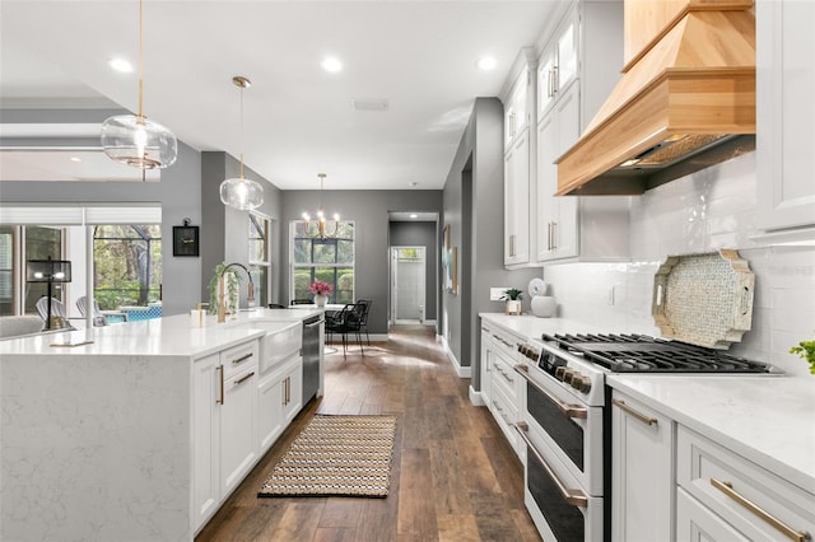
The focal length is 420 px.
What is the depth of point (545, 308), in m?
3.47
